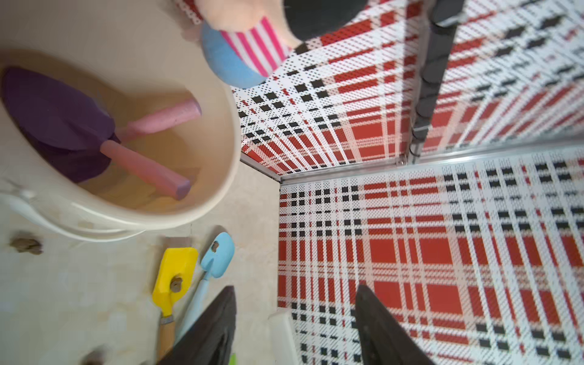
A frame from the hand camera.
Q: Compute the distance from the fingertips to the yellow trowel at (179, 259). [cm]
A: 34.6
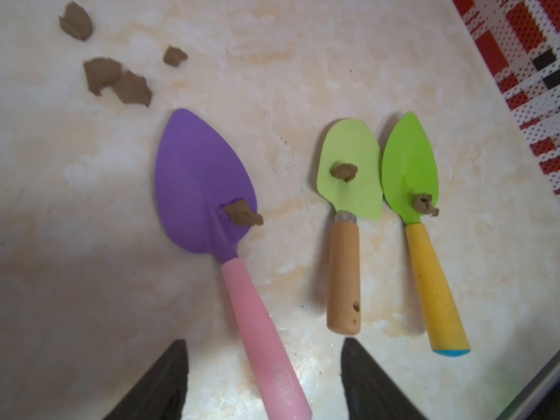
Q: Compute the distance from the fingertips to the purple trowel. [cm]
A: 13.0
